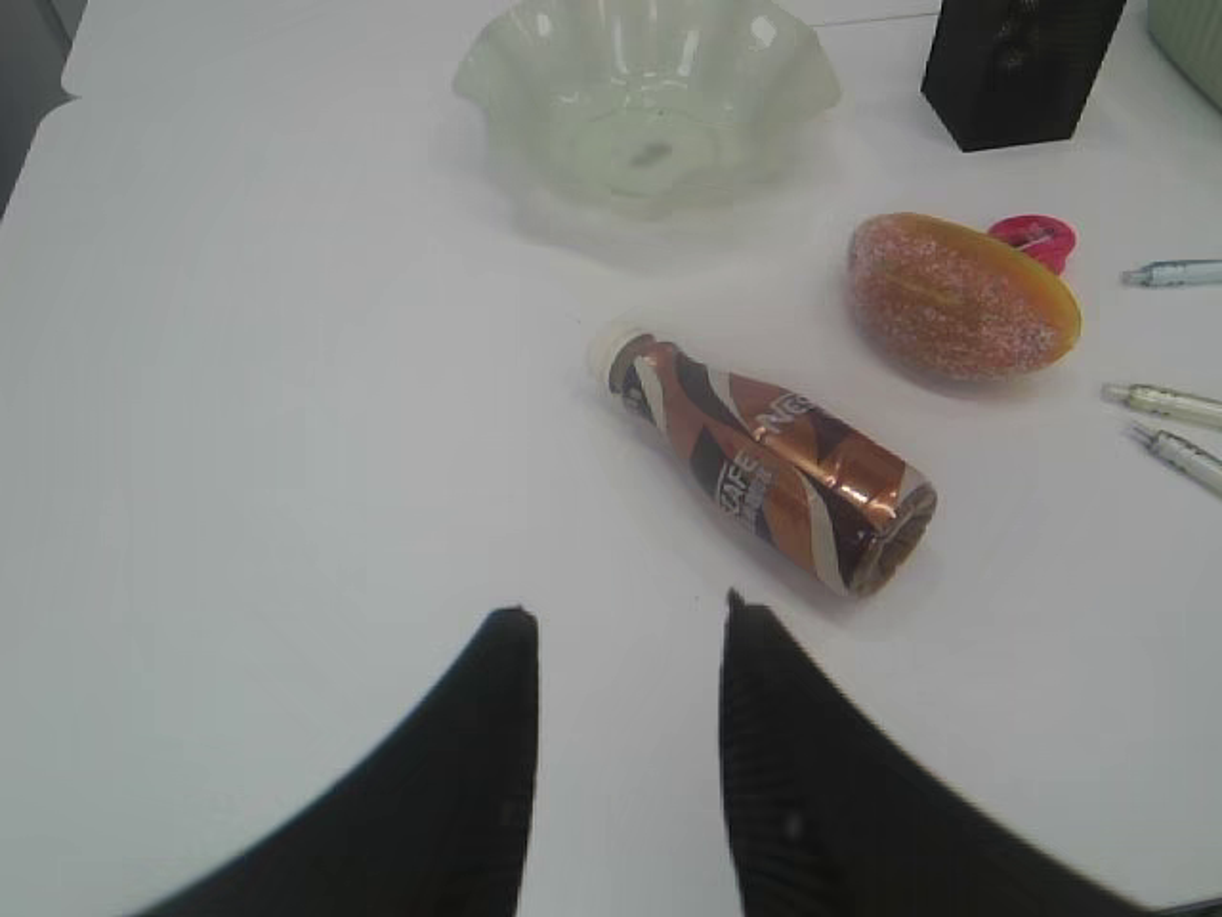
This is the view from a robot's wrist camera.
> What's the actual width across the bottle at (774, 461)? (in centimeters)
5.6 centimeters
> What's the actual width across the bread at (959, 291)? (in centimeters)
7.1 centimeters
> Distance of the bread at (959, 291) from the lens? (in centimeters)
42.1 centimeters
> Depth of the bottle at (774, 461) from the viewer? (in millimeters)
365 millimeters
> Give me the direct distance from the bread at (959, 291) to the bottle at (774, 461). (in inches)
5.1 inches
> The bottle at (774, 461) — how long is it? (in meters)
0.154 meters
